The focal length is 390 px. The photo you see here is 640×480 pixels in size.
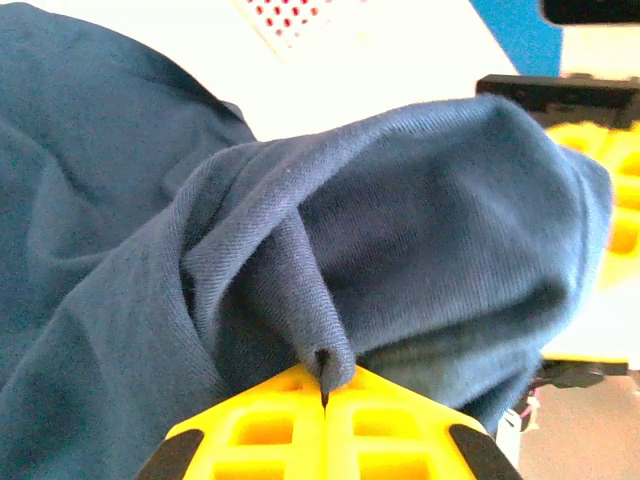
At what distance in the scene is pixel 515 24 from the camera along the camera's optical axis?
516 millimetres

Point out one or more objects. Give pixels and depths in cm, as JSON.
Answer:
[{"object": "navy cloth", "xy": [299, 250], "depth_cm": 8.0}]

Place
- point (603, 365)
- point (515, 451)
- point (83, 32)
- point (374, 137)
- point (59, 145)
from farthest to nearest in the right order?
point (515, 451), point (603, 365), point (83, 32), point (59, 145), point (374, 137)

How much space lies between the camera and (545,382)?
1.263 ft

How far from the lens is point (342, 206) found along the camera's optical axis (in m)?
0.09

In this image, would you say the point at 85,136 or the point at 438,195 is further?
the point at 85,136

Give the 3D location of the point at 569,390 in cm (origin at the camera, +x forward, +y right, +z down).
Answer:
(56.6, 36.2, 22.0)

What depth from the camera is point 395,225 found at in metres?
0.10

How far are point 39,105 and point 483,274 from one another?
29.0 cm

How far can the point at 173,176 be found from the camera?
283mm

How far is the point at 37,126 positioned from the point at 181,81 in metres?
0.11

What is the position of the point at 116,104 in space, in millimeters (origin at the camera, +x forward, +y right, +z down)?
(284, -149, -98)

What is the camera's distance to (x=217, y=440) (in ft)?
0.20

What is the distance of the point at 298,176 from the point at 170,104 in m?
0.28

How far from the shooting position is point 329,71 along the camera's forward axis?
1.571 ft

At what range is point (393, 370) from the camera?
0.305 ft

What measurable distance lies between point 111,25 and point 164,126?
3.86 inches

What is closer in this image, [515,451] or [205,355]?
[205,355]
